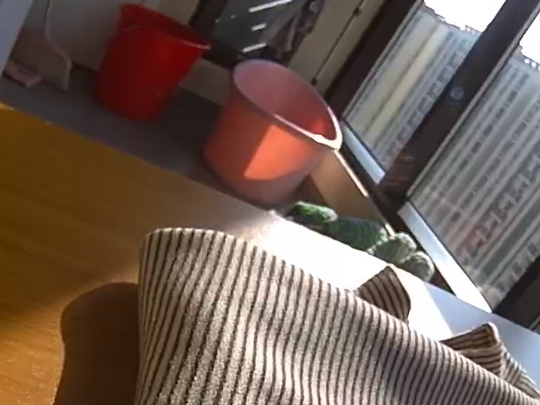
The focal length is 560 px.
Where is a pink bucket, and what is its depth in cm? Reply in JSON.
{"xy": [273, 130], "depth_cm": 162.4}
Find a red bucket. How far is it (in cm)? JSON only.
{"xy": [152, 52], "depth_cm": 164.4}
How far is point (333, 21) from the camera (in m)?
2.002
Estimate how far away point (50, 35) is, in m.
1.703
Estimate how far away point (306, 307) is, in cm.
18.1
